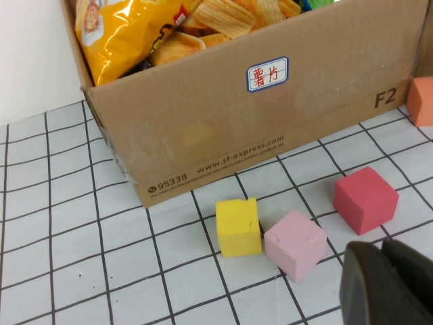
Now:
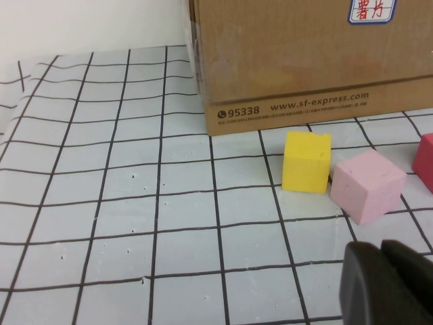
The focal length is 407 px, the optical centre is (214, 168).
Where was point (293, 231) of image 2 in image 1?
[240, 304]
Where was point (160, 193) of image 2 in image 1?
[110, 289]
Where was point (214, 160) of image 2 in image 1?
[155, 235]
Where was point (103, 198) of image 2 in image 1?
[56, 307]
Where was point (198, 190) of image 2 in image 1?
[146, 276]
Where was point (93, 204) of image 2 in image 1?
[47, 318]
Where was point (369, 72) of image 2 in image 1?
[278, 121]
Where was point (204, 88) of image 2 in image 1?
[128, 175]
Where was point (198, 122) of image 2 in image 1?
[132, 193]
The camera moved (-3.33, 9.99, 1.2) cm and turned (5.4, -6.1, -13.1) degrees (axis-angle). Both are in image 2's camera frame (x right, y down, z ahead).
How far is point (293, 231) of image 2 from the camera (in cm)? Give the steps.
In image 1: (240, 304)
Lens distortion: small
Without the rotation = (240, 304) rotated by (-5.4, 6.1, 13.1) degrees = (248, 357)
Disparity in y = 357 - 231 = 126 px
Pixels from centre = 357 - 168 = 189 px
Depth = (focal length * move down - pixels from centre * move ahead) / disparity = (407 * 9.99 - 189 * 1.2) / 126 = (4065.93 - 226.8) / 126 = 3839.13 / 126 = 30.5 cm
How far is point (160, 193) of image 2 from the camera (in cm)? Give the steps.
In image 1: (110, 289)
Lens distortion: small
Without the rotation = (110, 289) rotated by (-5.4, 6.1, 13.1) degrees = (123, 306)
Disparity in y = 306 - 193 = 113 px
Pixels from centre = 306 - 168 = 138 px
Depth = (focal length * move down - pixels from centre * move ahead) / disparity = (407 * 9.99 - 138 * 1.2) / 113 = (4065.93 - 165.6) / 113 = 3900.33 / 113 = 34.5 cm
